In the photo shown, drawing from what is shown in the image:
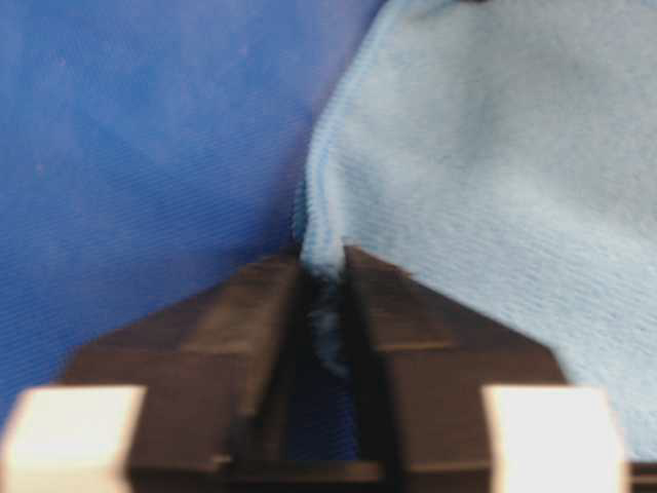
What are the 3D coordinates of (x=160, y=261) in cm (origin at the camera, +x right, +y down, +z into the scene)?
(-3.8, 0.5, 15.8)

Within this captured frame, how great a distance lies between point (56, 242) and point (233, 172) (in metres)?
0.047

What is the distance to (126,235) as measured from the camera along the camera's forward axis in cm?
16.0

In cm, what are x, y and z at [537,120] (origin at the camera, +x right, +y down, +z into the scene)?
(6.2, -3.4, 18.2)

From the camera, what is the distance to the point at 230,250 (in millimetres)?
163

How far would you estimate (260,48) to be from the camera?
0.594ft

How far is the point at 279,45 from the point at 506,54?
65 millimetres

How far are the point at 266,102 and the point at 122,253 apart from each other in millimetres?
55

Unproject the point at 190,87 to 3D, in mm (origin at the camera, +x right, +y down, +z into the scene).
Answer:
(-34, -42, 176)

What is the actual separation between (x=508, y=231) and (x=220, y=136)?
79 mm

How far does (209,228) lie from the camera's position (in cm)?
16.1

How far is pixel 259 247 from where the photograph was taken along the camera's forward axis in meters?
0.171

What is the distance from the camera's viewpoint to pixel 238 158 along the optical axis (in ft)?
0.553

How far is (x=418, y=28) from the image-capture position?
191mm

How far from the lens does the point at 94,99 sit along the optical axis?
0.571ft

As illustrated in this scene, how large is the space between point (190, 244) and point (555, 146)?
10.3cm

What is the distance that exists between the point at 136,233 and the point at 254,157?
0.116ft

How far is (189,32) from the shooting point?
18.2cm
